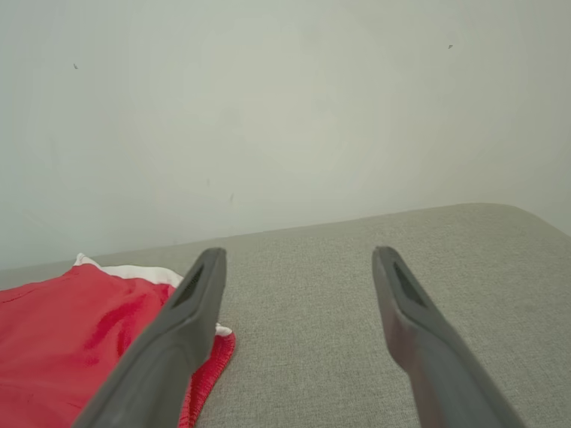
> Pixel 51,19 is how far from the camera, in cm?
I'd estimate 52.5 cm.
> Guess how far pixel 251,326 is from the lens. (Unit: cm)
Around 31.1 cm.
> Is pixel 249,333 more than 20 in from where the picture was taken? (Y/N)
N.
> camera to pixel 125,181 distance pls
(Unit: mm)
Roughly 618 mm from the viewpoint.
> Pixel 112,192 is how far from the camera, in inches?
24.7 in, roughly.
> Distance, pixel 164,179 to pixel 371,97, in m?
The distance is about 0.355 m.
